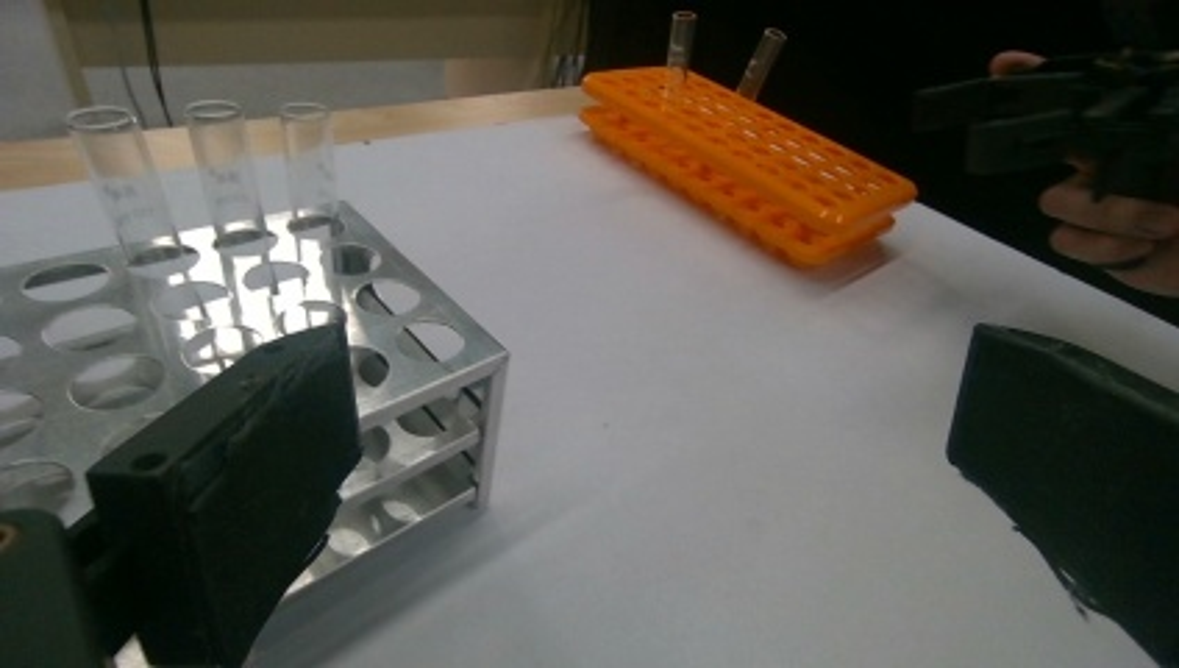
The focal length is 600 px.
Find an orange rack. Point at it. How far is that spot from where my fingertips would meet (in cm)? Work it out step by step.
Where the fingertips would meet: at (644, 368), depth ≈ 11.2 cm
Orange rack: at (805, 196), depth ≈ 38.1 cm
Forward = object depth − fingertip depth = 38.1 − 11.2 = 26.9 cm
Right of the fingertips ≈ 12.8 cm
Down from the fingertips ≈ -9.3 cm
Total distance = √(forward² + right² + down²) = √(26.9² + 12.8² + (-9.3)²) = 31.2 cm
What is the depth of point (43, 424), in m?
0.13
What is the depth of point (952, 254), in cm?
46.7
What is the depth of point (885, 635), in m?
0.21
